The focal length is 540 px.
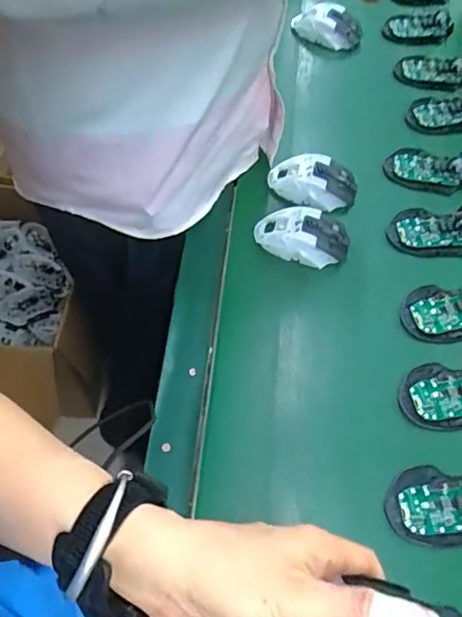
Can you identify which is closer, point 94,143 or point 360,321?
point 94,143

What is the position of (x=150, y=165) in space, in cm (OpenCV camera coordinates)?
(-8.7, -15.4, 58.8)

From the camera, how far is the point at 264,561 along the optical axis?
0.775 feet

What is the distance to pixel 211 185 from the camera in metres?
0.686

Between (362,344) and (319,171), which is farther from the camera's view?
(319,171)

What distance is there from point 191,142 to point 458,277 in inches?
14.19

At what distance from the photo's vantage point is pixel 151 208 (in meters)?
0.622

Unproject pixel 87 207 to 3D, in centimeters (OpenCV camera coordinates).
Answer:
(-17.0, -11.9, 64.2)

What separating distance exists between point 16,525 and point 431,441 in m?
0.435

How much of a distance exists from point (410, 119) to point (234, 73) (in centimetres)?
36.7

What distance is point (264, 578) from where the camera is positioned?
0.759ft

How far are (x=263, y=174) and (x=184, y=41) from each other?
27.0cm

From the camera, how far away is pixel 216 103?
0.571 metres

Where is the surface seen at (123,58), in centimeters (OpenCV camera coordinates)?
(-9.7, -22.7, 49.3)

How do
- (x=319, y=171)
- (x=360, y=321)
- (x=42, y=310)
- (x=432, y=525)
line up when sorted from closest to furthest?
1. (x=432, y=525)
2. (x=360, y=321)
3. (x=319, y=171)
4. (x=42, y=310)

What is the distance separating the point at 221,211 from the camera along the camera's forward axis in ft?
2.371

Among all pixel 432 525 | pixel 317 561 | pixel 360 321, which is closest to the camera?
pixel 317 561

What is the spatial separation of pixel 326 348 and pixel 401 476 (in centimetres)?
16.4

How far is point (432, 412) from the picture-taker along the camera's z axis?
57.7 centimetres

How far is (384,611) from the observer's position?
223mm

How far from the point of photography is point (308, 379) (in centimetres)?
62.8

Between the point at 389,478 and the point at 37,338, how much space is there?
2.741 feet
